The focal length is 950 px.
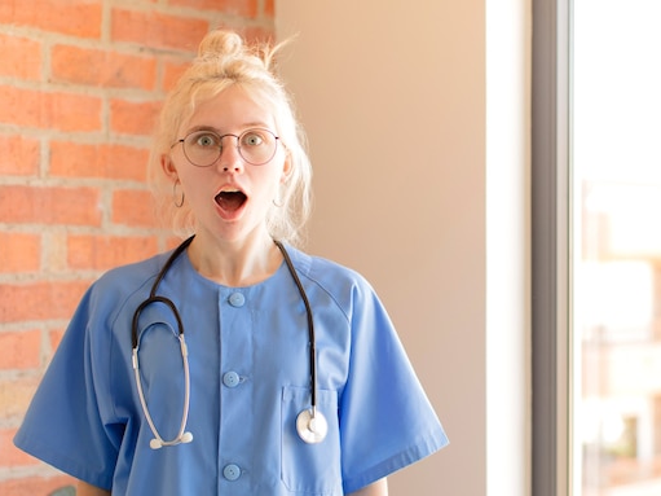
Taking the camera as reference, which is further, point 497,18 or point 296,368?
point 497,18

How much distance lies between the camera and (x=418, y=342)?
1873 mm

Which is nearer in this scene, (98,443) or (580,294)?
(98,443)

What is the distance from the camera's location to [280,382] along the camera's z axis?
1.32 metres

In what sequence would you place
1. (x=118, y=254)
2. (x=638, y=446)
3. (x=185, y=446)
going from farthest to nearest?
(x=118, y=254) → (x=638, y=446) → (x=185, y=446)

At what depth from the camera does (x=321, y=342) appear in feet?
4.47

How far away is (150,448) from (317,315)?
0.98ft

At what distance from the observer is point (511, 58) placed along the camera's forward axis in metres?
1.78

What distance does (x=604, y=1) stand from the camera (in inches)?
68.0

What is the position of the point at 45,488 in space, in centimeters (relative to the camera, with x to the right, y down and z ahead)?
(-58, 49, 195)

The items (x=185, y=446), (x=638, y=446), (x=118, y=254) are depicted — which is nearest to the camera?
(x=185, y=446)

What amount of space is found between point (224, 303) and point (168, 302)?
0.08 meters

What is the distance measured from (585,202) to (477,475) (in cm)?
54

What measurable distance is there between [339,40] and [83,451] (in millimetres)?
1115

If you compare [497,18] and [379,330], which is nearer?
[379,330]

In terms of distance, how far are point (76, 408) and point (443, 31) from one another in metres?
0.98

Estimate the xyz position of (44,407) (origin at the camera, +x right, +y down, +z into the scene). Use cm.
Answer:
(-42, 23, 140)

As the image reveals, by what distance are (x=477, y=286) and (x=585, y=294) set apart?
0.67 ft

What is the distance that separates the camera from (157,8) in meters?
2.11

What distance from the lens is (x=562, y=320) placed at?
1.75 m

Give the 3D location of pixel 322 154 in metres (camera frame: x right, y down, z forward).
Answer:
(-0.02, -0.21, 2.17)

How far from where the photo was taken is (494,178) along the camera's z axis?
1.74 meters

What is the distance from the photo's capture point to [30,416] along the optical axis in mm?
1404
